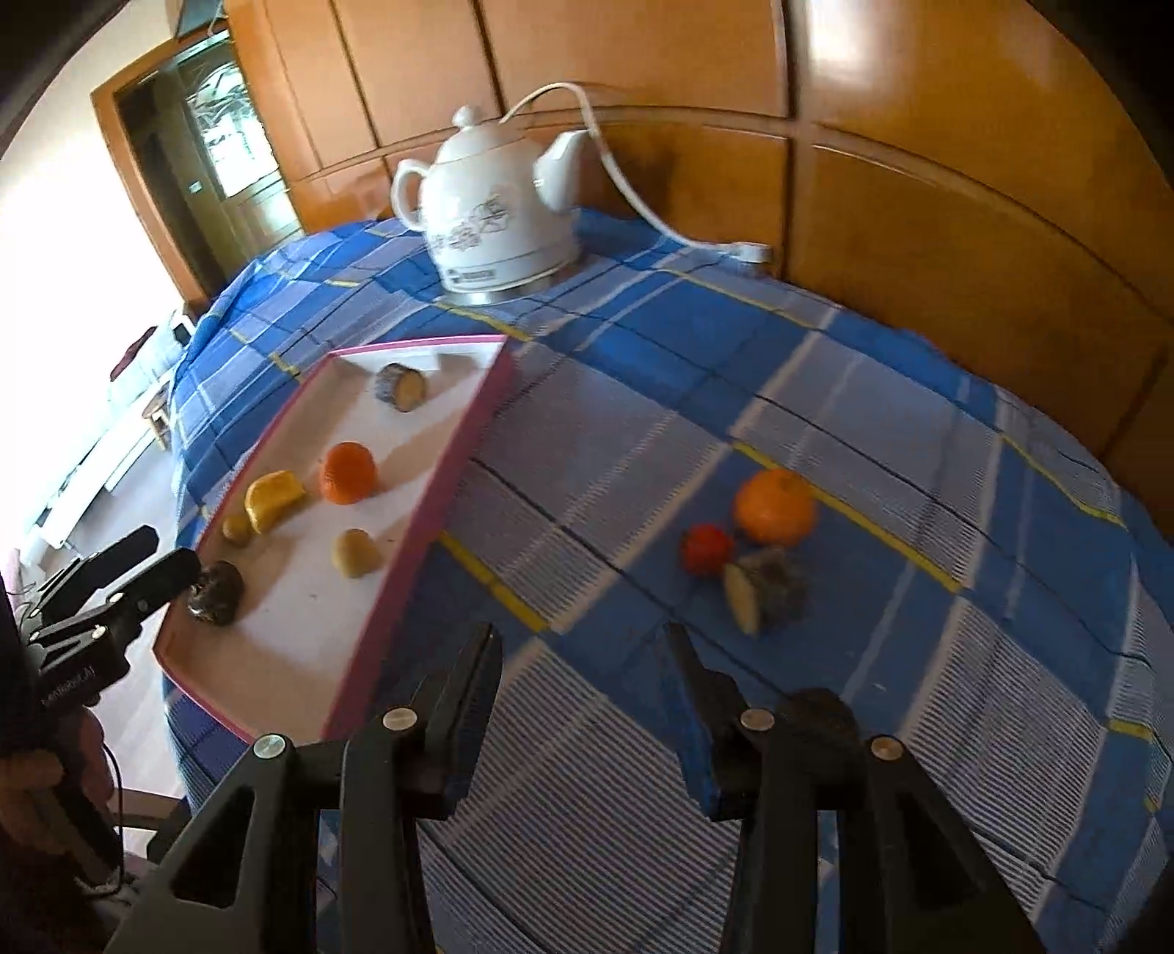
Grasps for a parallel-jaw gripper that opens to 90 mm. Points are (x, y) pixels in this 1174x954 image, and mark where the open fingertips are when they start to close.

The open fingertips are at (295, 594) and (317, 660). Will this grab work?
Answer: No

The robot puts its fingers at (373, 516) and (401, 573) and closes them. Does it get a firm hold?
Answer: No

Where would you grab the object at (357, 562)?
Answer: [[333, 587], [397, 543]]

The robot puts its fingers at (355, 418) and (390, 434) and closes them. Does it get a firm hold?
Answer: No

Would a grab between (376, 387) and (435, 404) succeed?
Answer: Yes

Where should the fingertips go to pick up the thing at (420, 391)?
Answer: [[368, 401], [444, 387]]

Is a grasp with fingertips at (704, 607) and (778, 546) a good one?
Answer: Yes

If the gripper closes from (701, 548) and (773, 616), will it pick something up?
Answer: No

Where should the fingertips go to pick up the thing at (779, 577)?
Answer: [[674, 526], [801, 641]]

